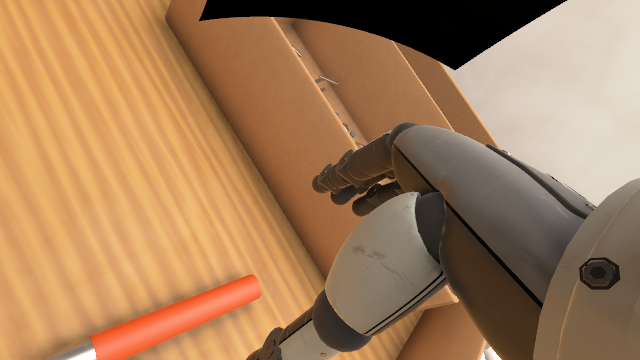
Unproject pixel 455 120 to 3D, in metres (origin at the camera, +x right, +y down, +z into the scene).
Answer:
(0.291, -0.128, 0.692)

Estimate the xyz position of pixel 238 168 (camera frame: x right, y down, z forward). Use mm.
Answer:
(-110, -16, 436)

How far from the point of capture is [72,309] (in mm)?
268

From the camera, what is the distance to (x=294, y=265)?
16.58 inches

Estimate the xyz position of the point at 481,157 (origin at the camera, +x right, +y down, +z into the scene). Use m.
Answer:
(0.039, -0.005, 0.077)

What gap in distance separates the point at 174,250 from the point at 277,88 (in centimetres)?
21.3

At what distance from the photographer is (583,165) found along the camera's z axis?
140.5 cm

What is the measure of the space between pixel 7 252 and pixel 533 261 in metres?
0.357

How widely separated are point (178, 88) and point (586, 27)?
1563 mm

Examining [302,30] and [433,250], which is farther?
[302,30]

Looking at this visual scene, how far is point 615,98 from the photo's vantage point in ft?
4.193

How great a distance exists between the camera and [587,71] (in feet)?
4.275

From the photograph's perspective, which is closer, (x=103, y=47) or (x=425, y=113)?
(x=103, y=47)

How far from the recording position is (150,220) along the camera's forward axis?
337mm

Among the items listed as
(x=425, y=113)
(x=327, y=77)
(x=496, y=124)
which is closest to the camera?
(x=425, y=113)

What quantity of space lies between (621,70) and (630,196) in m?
1.694

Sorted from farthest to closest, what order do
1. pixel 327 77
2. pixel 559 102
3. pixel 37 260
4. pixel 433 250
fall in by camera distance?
pixel 559 102 > pixel 327 77 > pixel 37 260 > pixel 433 250

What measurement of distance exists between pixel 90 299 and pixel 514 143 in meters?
1.711

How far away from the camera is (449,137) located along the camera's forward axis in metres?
0.092

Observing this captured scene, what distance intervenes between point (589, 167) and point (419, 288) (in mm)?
1747

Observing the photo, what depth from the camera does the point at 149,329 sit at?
27.1 centimetres

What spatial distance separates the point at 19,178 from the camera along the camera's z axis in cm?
28.6

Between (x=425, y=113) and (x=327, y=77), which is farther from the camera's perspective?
(x=327, y=77)
